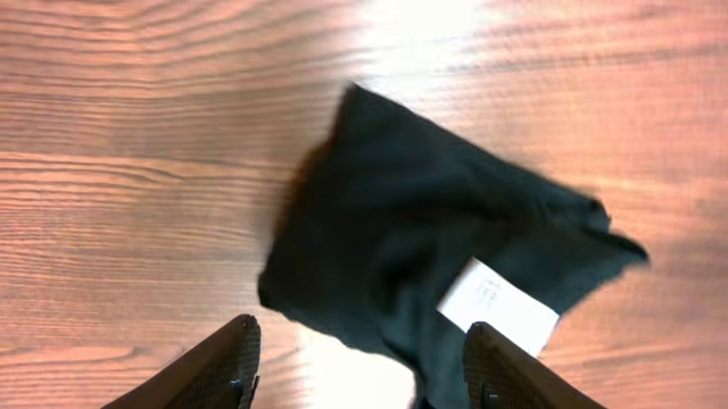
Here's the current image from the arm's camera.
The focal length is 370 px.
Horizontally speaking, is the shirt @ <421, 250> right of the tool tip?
Yes
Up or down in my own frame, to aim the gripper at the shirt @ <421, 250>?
Down
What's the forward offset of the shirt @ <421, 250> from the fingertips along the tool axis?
14.7 centimetres
